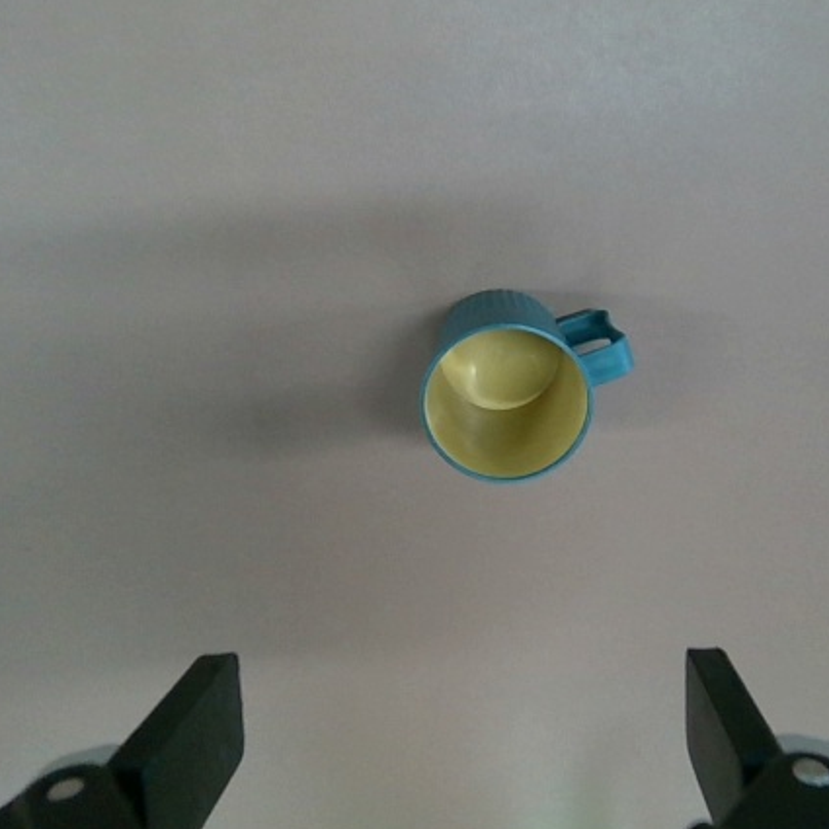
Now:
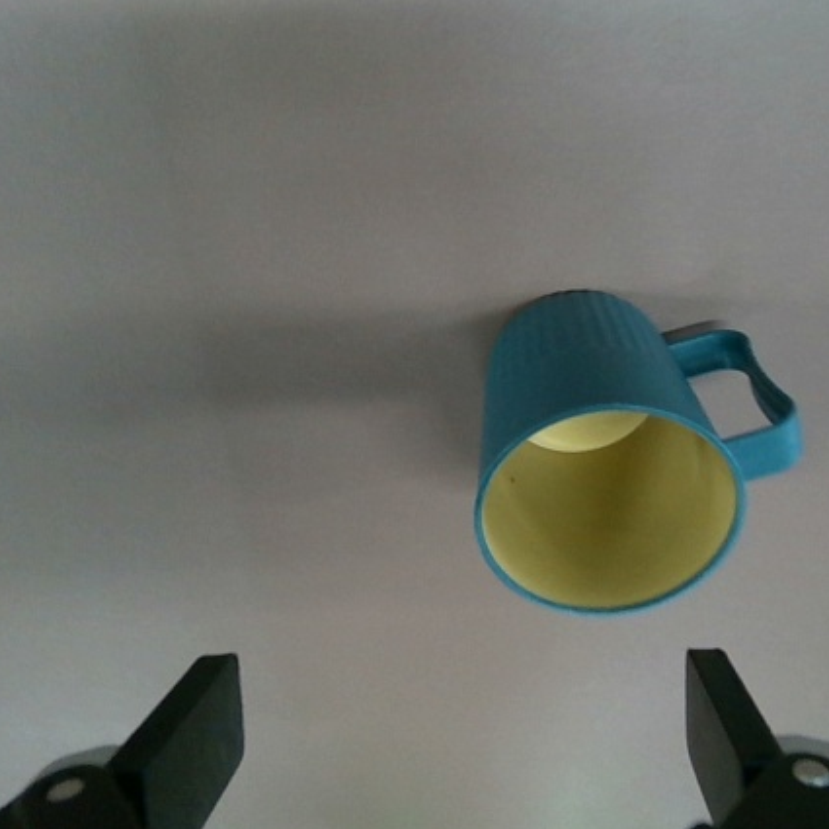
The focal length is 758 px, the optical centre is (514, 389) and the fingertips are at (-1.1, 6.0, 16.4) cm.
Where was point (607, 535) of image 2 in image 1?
[516, 445]
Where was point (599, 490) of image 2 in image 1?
[516, 424]
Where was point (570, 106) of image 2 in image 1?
[479, 171]
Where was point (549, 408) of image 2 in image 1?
[466, 329]
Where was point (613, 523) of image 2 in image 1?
[521, 440]
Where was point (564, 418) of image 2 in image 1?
[477, 339]
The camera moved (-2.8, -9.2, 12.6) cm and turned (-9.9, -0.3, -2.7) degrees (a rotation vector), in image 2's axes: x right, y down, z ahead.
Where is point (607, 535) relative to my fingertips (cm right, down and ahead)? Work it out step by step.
Match in image 1: (516, 445)
Lens distortion: small
Corrected for the turn = (516, 445) rotated by (9.9, 0.3, 2.7) degrees = (520, 314)
Disparity in y = 314 − 535 = -221 px
Pixels from centre = 314 − 389 = -75 px
Depth = (focal length × move down − pixels from centre × move ahead) ÷ disparity = (758 × (-9.2) − (-75) × 12.6) ÷ (-221) = (-6973.6 − (-945)) ÷ (-221) = -6028.6 ÷ (-221) = 27.3 cm
Right of the camera = (x − centre x) × depth ÷ focal length = (607 − 514) × 27.3 ÷ 758 = 3.3 cm
Down from the camera = (y − centre y) × depth ÷ focal length = (535 − 389) × 27.3 ÷ 758 = 5.3 cm
Offset = (right, down, depth) − fingertips = (3.3, 5.3, 27.3) − (-1.1, 6.0, 16.4) = (4.4, -0.7, 10.9) cm
Would closing now pinch that exact spot? no
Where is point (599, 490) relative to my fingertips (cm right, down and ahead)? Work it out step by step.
Match in image 1: (516, 424)
Lens distortion: small
Corrected for the turn = (516, 424) rotated by (9.9, 0.3, 2.7) degrees = (521, 293)
Disparity in y = 293 − 490 = -197 px
Pixels from centre = 293 − 389 = -96 px
Depth = (focal length × move down − pixels from centre × move ahead) ÷ disparity = (758 × (-9.2) − (-96) × 12.6) ÷ (-197) = (-6973.6 − (-1209.6)) ÷ (-197) = -5764 ÷ (-197) = 29.3 cm
Right of the camera = (x − centre x) × depth ÷ focal length = (599 − 514) × 29.3 ÷ 758 = 3.3 cm
Down from the camera = (y − centre y) × depth ÷ focal length = (490 − 389) × 29.3 ÷ 758 = 3.9 cm
Offset = (right, down, depth) − fingertips = (3.3, 3.9, 29.3) − (-1.1, 6.0, 16.4) = (4.4, -2.1, 12.9) cm
Would closing now pinch that exact spot? no
